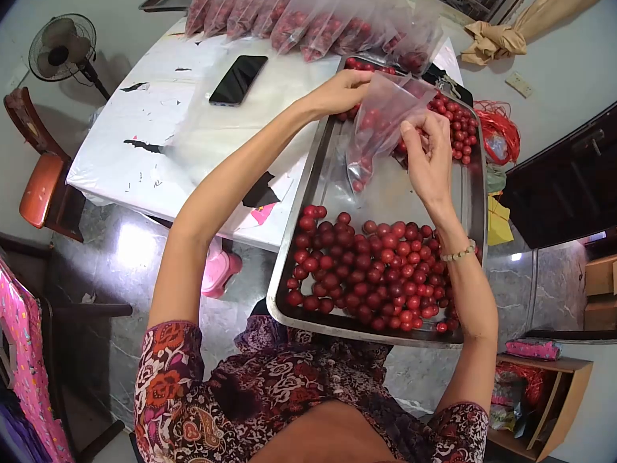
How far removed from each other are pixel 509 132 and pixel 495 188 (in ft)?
1.05

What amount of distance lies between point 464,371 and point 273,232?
37.1 cm

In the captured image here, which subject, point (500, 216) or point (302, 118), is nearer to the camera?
point (302, 118)

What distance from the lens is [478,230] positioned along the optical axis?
42.0 cm

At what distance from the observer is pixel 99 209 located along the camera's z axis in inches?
43.27

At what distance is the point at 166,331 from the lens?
194mm

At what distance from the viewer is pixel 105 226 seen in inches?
43.72

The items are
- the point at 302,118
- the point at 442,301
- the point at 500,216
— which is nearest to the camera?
the point at 302,118

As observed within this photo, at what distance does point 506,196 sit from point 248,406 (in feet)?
6.84

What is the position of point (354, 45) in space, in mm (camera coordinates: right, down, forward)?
(108, -459, 471)

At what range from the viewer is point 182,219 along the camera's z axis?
28.0 centimetres

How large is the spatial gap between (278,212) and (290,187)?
5.0 cm

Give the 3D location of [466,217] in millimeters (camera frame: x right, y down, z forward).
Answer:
(342, -29, 454)

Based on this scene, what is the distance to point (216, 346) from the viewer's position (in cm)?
108.3

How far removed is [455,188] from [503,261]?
1.52 m

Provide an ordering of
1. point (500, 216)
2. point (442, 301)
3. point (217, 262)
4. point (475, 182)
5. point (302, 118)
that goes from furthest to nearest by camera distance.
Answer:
point (500, 216), point (217, 262), point (475, 182), point (442, 301), point (302, 118)

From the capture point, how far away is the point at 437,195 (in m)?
0.26

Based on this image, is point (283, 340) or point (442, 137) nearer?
point (442, 137)

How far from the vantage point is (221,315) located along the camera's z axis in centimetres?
113.7

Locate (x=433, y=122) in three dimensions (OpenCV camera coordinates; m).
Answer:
(0.153, -0.135, 0.252)

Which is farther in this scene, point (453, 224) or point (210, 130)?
point (210, 130)

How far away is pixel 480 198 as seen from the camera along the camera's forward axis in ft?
1.41

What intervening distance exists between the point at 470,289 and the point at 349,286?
0.607ft
